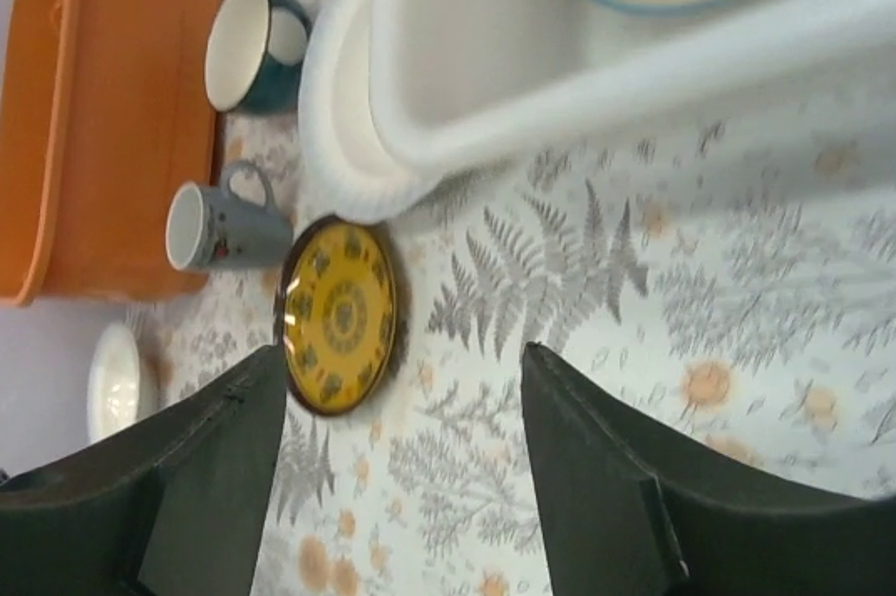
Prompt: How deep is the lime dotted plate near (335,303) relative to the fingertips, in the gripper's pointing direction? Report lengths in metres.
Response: 0.223 metres.

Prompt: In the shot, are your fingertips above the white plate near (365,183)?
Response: No.

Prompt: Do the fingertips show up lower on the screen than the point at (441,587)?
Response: No.

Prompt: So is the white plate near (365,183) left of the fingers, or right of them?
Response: Left.

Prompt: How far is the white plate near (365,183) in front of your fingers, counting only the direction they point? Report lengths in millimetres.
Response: 245 millimetres.

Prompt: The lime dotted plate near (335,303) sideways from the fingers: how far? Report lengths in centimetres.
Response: Left: 5.5 centimetres.

